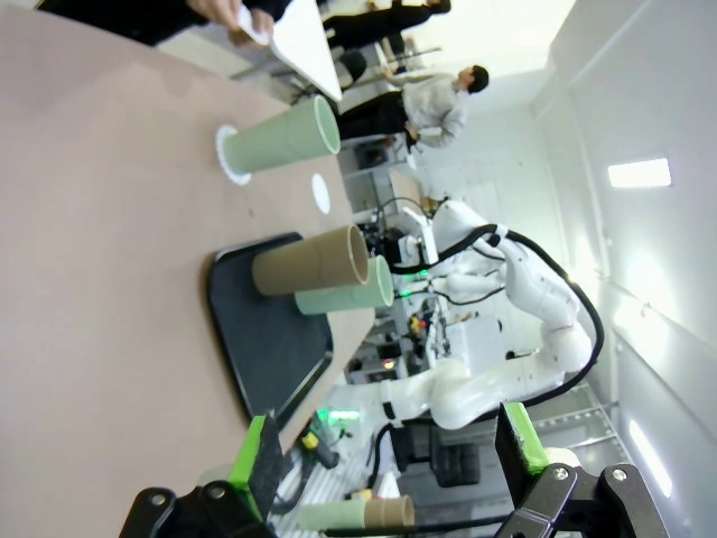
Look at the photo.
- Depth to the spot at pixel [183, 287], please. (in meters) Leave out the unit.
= 0.44
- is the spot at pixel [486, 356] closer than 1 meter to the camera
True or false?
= false
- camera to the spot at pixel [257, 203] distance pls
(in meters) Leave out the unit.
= 0.65
